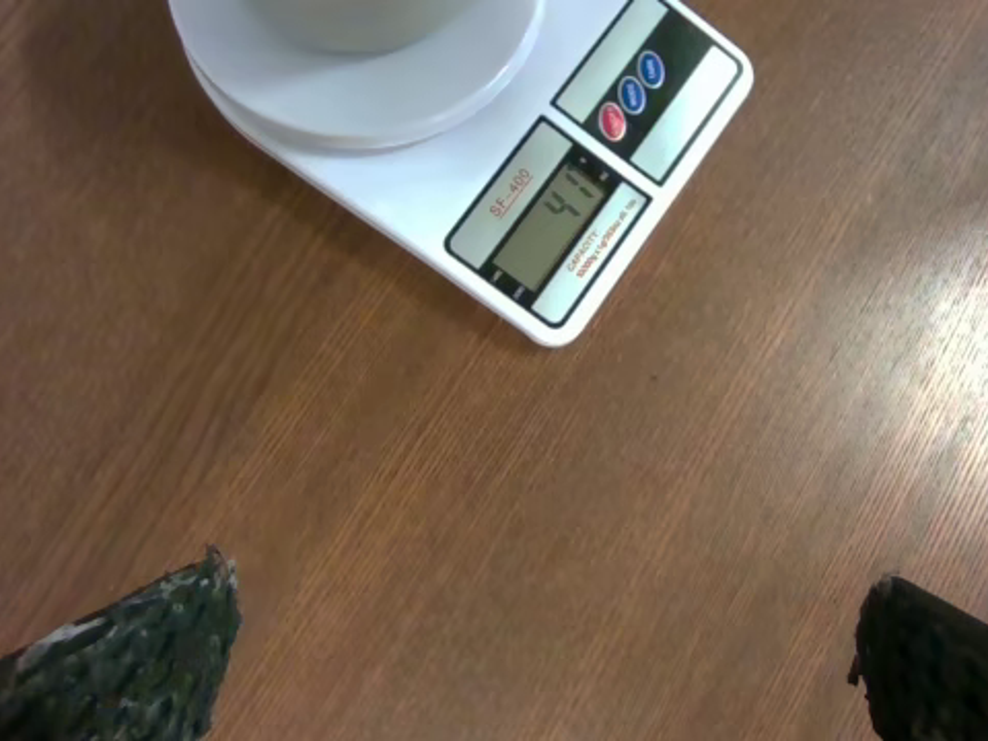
The approach depth from the fingertips to the scale near <509, 140> is about 8.1 inches.
The forward offset of the display near <565, 208> from the gripper's fingertips along the tool axis is 7.7 inches.
The up/down offset of the scale near <509, 140> from the tool axis, in the tool frame, is 1.5 inches up.
